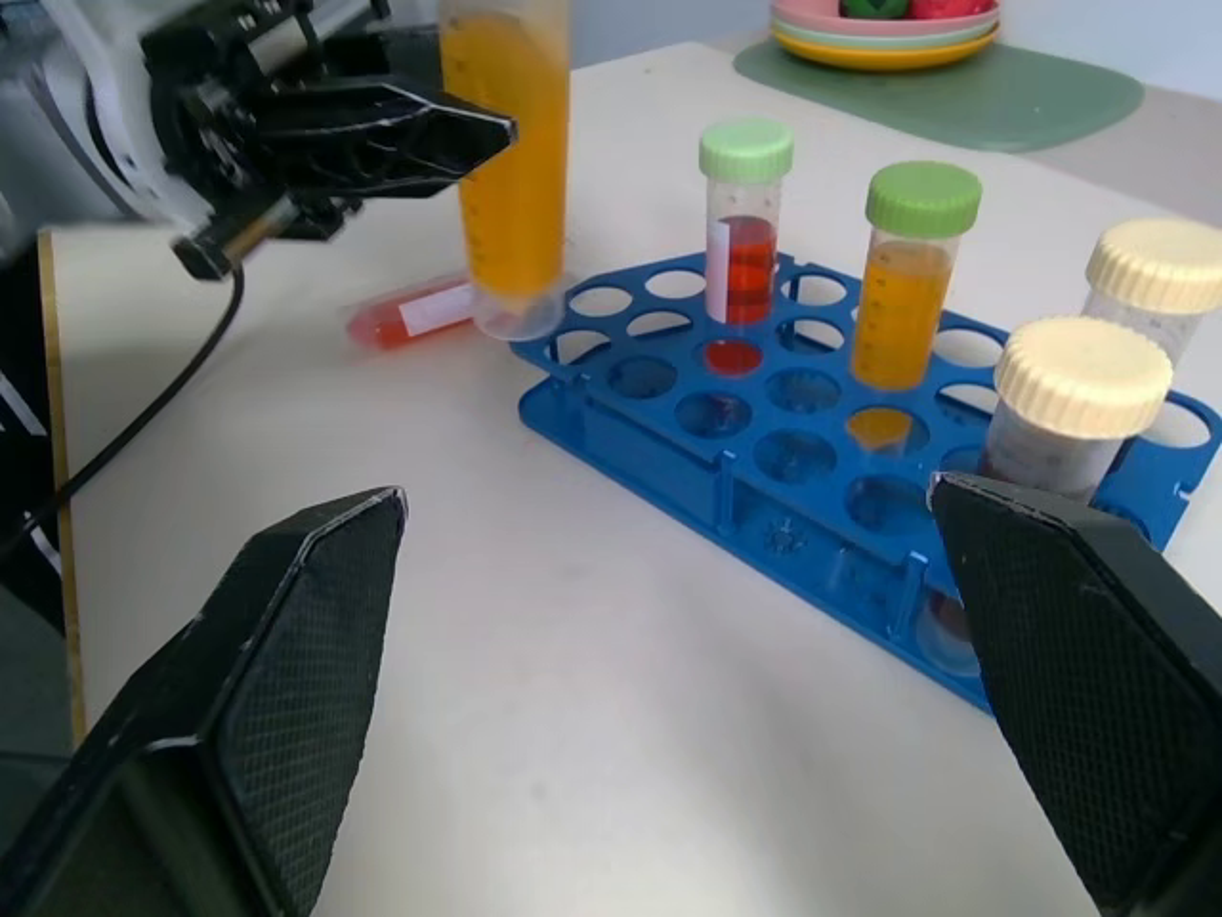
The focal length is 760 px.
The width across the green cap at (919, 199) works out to three centimetres.
